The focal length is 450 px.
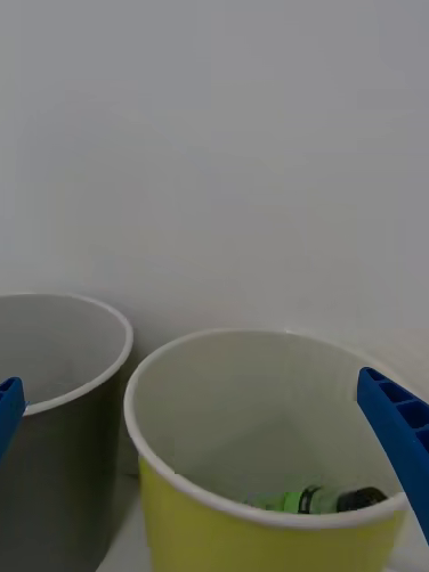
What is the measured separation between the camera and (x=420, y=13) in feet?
0.96

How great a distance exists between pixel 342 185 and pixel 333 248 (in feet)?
0.17

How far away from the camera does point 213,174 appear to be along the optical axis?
37.3 cm

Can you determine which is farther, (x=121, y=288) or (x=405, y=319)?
(x=121, y=288)

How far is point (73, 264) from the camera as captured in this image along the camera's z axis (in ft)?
1.49

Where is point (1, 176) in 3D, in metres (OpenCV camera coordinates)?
(-0.222, -0.115, 0.447)

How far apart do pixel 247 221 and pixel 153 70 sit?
150 mm

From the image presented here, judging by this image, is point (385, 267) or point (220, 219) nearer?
point (385, 267)

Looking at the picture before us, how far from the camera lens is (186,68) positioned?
13.85 inches

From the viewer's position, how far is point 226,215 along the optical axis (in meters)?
0.38

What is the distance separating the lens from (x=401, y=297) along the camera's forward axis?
35.9 cm

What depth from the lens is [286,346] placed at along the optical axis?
402 mm

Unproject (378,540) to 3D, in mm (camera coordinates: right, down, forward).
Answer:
(89, 138, 255)

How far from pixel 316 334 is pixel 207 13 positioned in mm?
277

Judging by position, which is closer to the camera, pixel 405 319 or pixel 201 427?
pixel 405 319

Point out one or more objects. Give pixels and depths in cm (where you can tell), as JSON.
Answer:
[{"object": "green bottle", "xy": [313, 499]}, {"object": "gray bin", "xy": [43, 483], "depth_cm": 33.1}, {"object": "green bin", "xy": [260, 552], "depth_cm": 24.4}]

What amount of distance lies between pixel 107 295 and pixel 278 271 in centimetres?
17.9

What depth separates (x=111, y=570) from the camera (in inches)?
17.22
